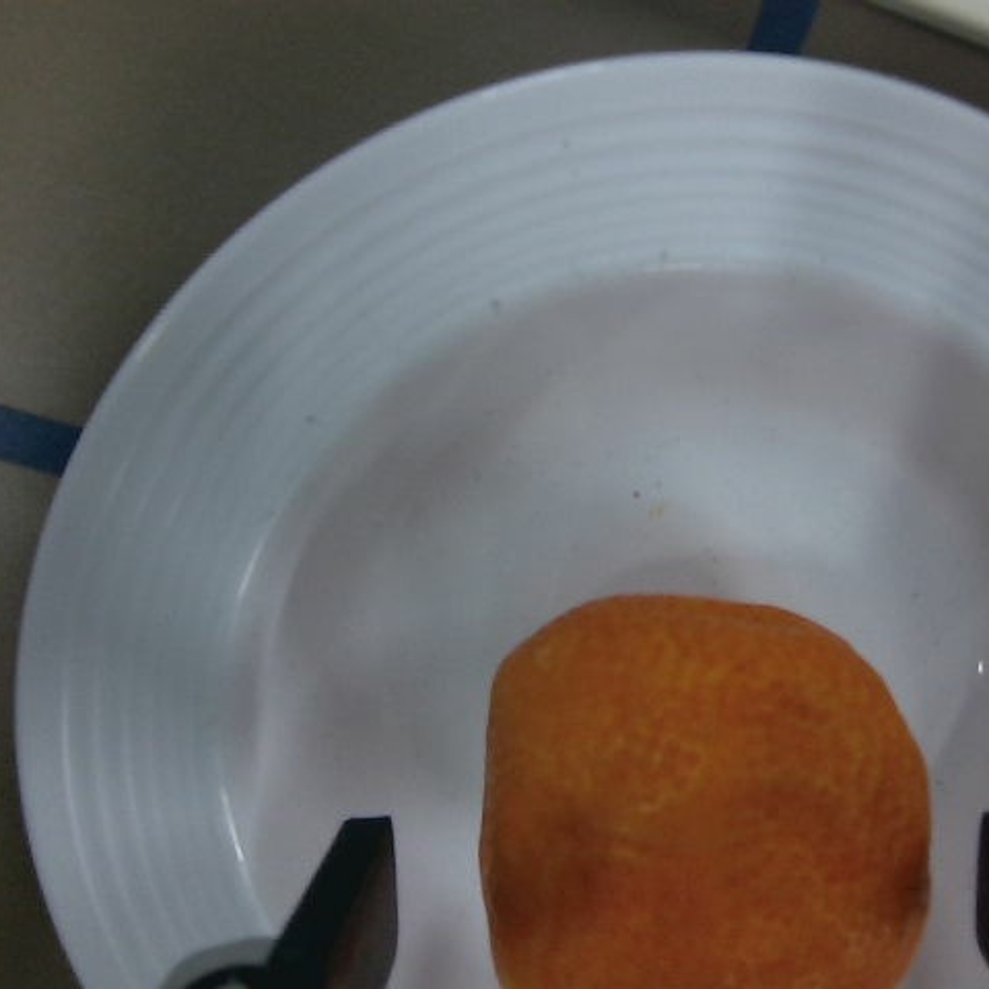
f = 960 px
Input: If you want to line up with the plate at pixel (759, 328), is it a left or a right move?
Output: right
Input: Quick check: fingertips to the plate, along the approach axis, how far? Give it in millimetres. Number only.
Output: 13
Input: how far left-right is the orange relative to the hand
Give it in millimetres.
Output: 2 right
